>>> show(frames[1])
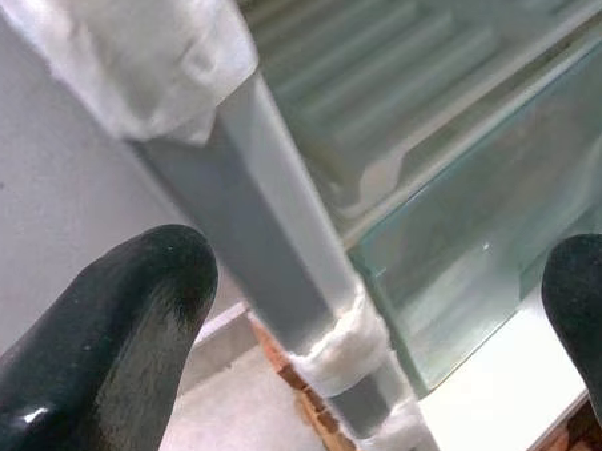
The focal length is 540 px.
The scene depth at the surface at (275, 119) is 13.3cm.
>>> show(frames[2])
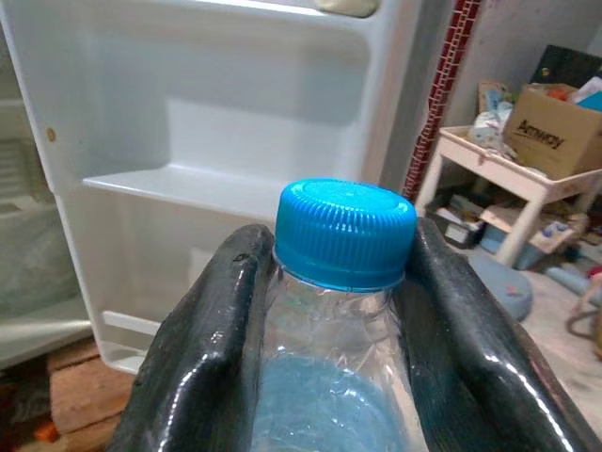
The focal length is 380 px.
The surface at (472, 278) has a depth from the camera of 7.1cm.
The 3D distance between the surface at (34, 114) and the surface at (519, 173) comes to 134.3cm.
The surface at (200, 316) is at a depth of 6.2cm.
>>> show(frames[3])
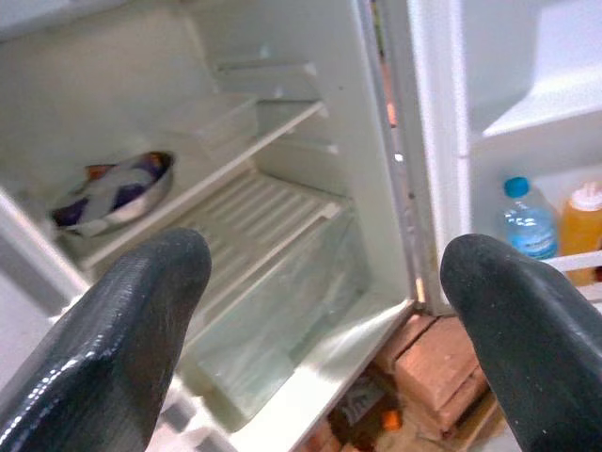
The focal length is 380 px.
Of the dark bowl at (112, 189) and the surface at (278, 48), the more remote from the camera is the surface at (278, 48).
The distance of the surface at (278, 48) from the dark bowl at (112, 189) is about 30.6cm.
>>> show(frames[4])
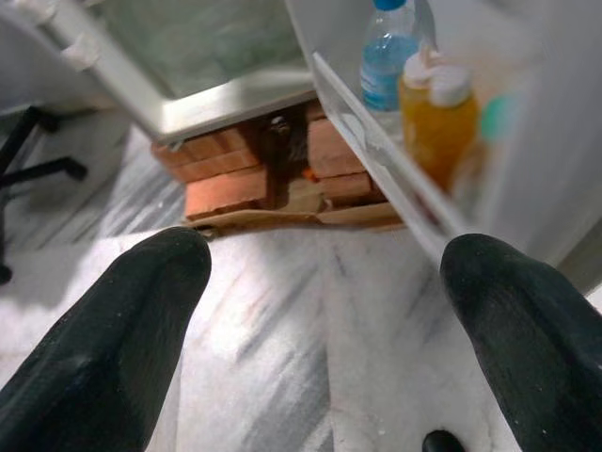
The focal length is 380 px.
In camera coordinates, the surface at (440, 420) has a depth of 61.5cm.
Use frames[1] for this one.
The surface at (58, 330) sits 6.7cm from the camera.
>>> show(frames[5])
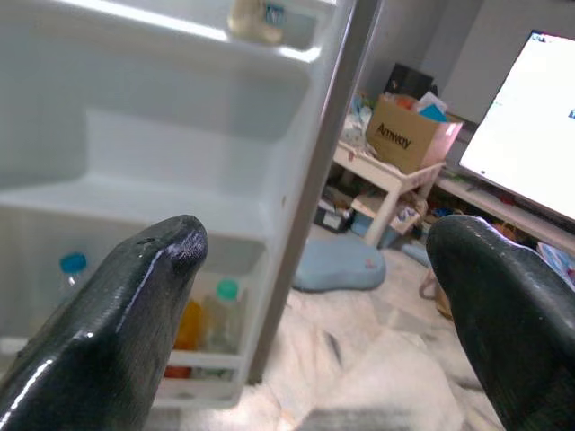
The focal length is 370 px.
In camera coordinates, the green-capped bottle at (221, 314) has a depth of 54.9cm.
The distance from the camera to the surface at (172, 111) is 41.0cm.
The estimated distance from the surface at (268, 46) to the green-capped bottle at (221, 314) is 38.3cm.
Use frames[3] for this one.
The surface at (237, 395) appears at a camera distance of 61.4cm.
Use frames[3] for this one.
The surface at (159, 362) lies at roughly 7.3cm from the camera.
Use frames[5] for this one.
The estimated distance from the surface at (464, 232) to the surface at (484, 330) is 2.3cm.
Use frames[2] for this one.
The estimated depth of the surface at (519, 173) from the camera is 127.1cm.
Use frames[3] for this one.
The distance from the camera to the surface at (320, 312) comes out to 71.1cm.
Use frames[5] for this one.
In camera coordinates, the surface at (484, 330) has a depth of 7.7cm.
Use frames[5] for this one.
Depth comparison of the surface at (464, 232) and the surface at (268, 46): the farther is the surface at (268, 46).
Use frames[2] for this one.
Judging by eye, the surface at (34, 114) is 39.5cm from the camera.
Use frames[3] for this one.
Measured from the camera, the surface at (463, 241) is 9.3cm away.
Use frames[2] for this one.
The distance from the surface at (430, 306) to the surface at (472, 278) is 0.9cm.
